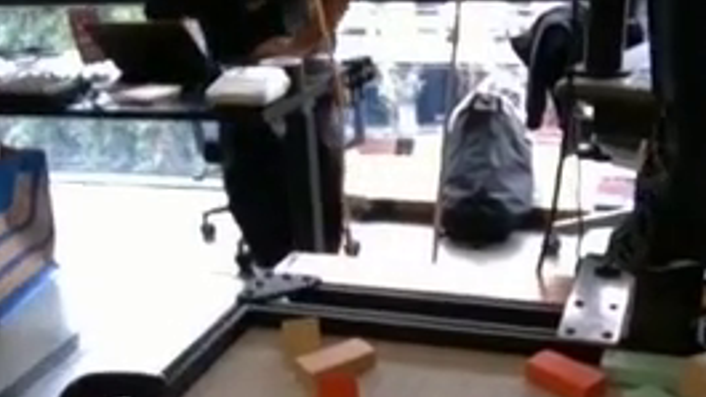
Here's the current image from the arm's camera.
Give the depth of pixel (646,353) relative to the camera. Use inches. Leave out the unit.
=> 26
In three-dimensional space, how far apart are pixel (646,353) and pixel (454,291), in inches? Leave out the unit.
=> 8
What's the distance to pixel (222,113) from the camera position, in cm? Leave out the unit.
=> 211
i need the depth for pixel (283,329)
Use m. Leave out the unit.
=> 0.74
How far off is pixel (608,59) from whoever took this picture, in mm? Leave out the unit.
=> 1078
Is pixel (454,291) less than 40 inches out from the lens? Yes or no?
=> Yes
